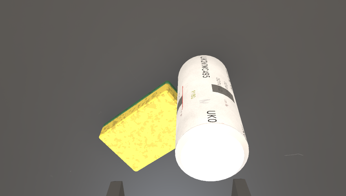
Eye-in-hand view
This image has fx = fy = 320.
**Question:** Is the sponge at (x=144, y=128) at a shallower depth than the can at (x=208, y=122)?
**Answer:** No.

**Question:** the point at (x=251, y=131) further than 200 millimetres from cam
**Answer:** Yes.

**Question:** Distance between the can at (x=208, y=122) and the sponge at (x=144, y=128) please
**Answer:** 140 millimetres.

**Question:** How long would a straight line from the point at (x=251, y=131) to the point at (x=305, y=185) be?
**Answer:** 115 millimetres.

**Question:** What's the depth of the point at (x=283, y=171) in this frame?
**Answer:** 404 millimetres.

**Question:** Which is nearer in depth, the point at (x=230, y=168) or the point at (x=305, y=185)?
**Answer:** The point at (x=230, y=168).

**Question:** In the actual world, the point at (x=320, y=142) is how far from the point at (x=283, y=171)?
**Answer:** 59 millimetres.

